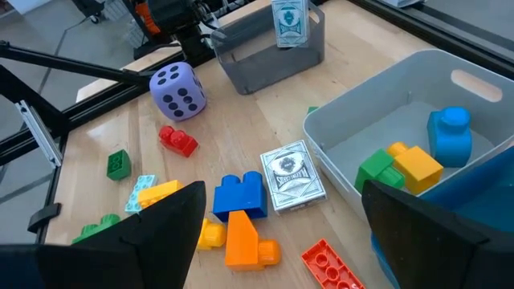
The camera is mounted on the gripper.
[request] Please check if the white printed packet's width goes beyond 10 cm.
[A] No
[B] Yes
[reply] A
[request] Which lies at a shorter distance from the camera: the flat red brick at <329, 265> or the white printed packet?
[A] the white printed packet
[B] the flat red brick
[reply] B
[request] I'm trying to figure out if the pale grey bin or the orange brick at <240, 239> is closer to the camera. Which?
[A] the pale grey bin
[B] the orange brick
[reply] B
